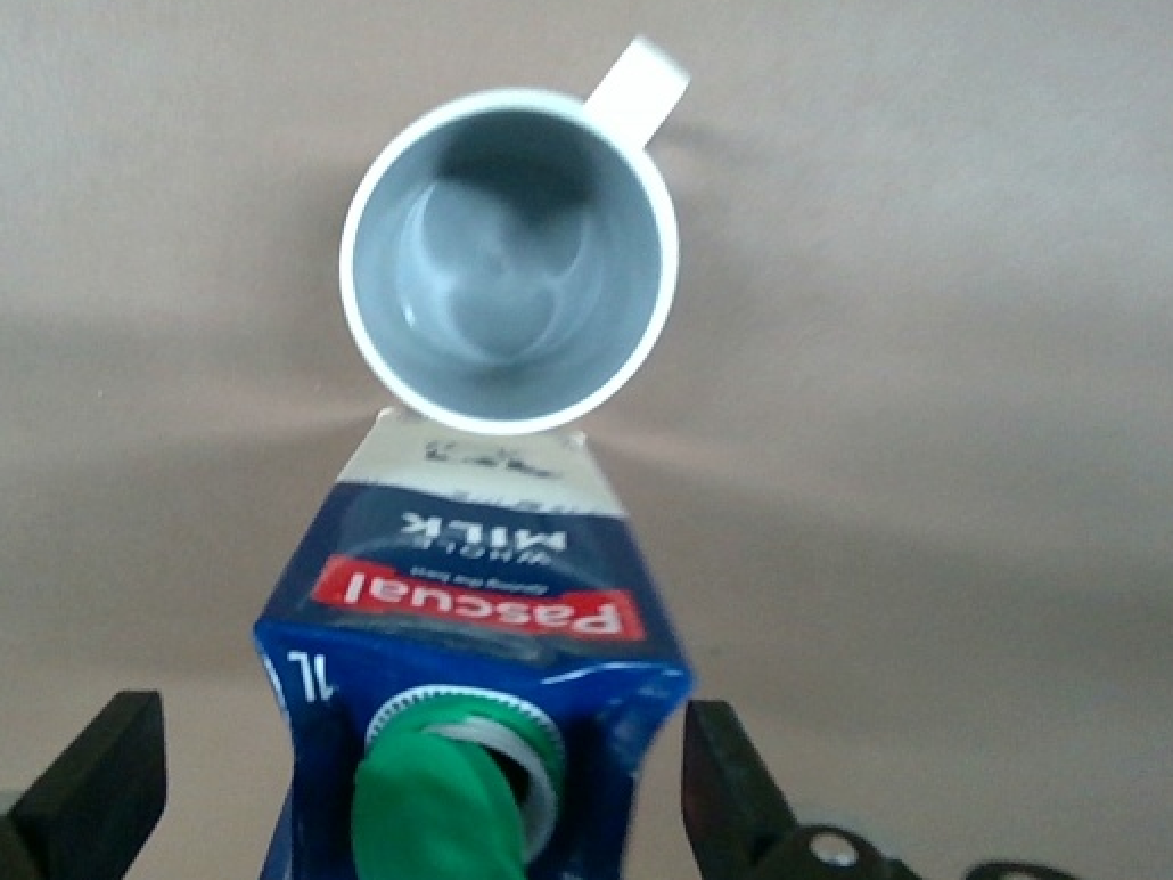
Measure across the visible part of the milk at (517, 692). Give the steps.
Real size ≈ 6.6 cm
Edges: (269, 677), (681, 702)
Apparent size = √((681 − 269)² + (702 − 677)²) = 413 px
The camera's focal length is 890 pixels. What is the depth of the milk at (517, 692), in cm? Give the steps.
Distance from the camera = focal length × real size ÷ apparent size = 890 × 6.6 ÷ 413 = 14.2 cm
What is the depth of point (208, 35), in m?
0.294
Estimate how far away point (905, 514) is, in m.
0.322
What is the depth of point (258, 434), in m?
0.320
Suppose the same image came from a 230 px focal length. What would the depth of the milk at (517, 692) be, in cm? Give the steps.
Distance from the camera = focal length × real size ÷ apparent size = 230 × 6.6 ÷ 413 = 3.7 cm
